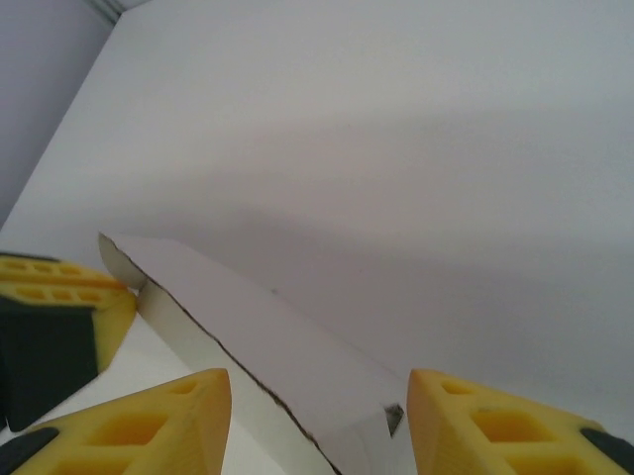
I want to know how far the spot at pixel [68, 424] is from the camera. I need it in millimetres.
roughly 66 millimetres
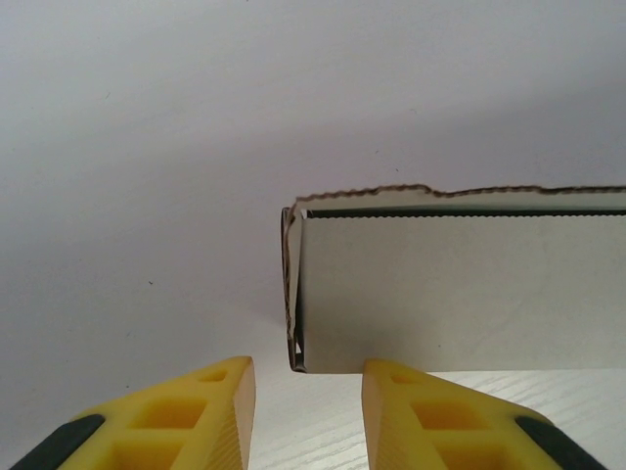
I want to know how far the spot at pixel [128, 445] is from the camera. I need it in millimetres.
roughly 59 millimetres
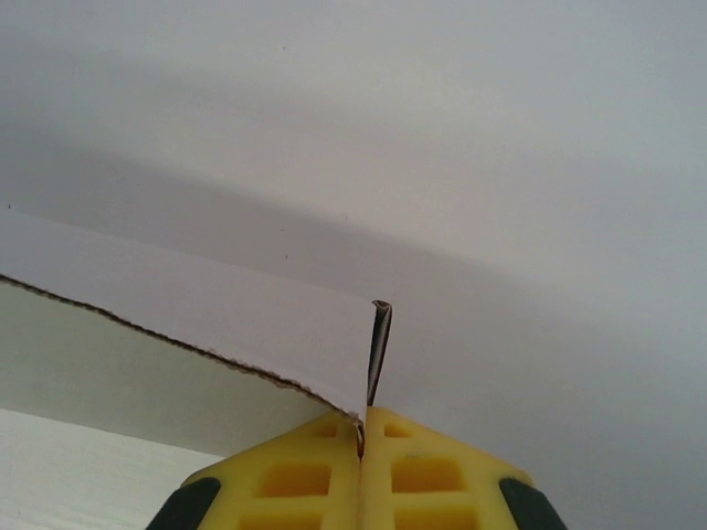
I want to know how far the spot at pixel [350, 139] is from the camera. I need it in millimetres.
roughly 228 millimetres
